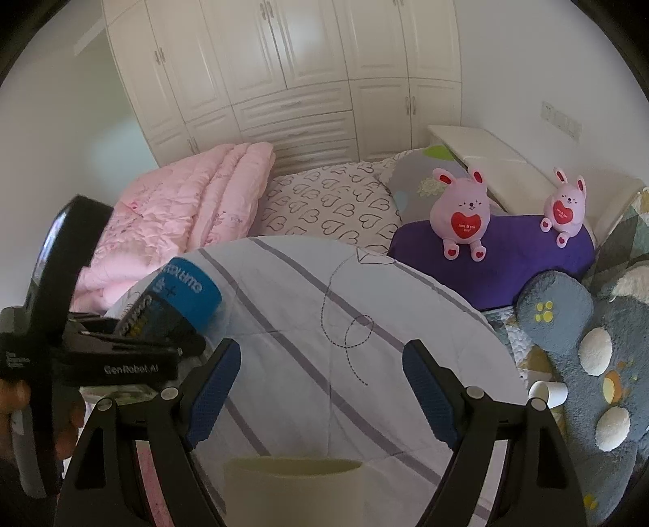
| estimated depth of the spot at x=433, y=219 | 16.7 inches |
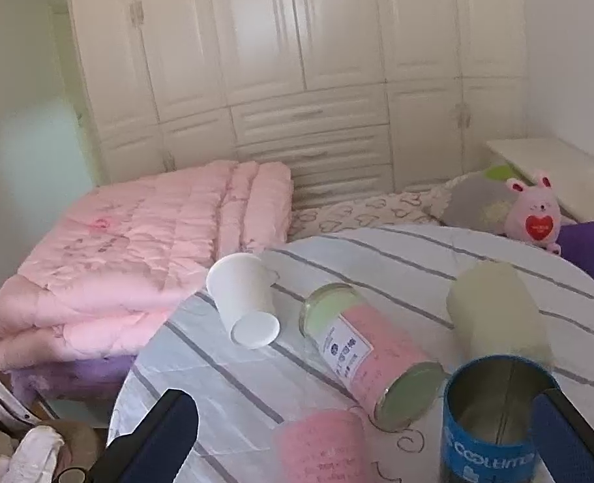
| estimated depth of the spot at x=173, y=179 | 61.1 inches |
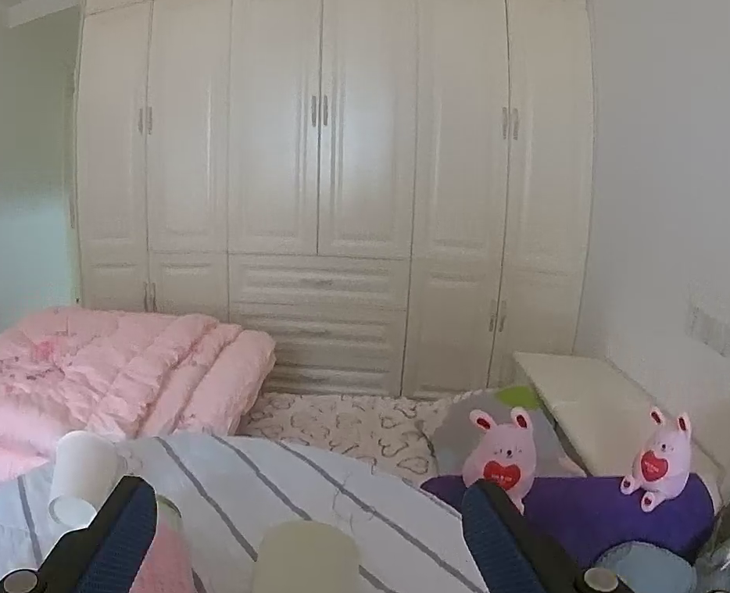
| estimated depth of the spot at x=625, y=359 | 61.6 inches |
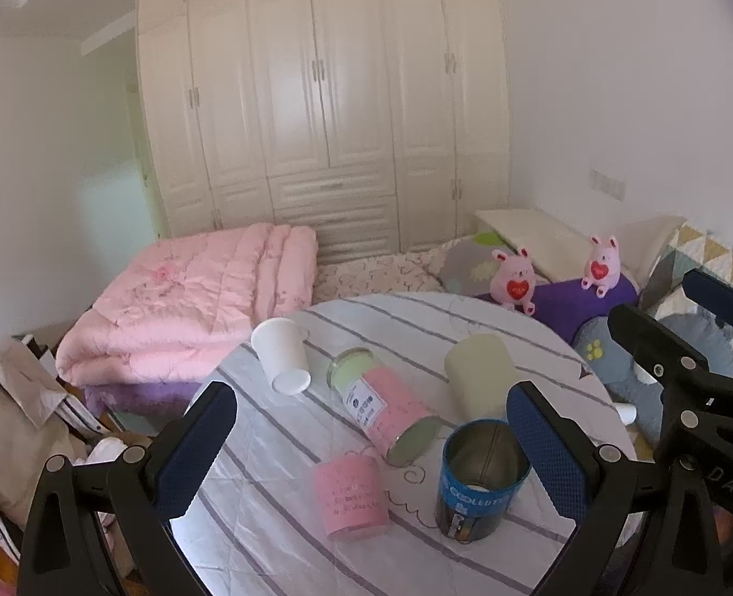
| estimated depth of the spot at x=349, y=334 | 19.8 inches |
